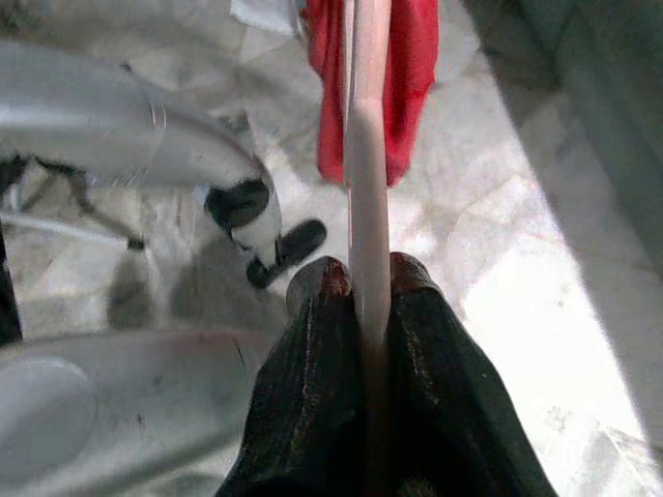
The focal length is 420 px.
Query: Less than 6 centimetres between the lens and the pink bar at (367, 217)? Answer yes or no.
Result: No
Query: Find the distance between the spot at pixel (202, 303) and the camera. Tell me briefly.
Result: Roughly 85.9 centimetres.
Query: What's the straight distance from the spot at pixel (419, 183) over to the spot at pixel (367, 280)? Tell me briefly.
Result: Close to 79.6 centimetres.
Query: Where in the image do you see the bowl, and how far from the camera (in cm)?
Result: I can't see the bowl here.
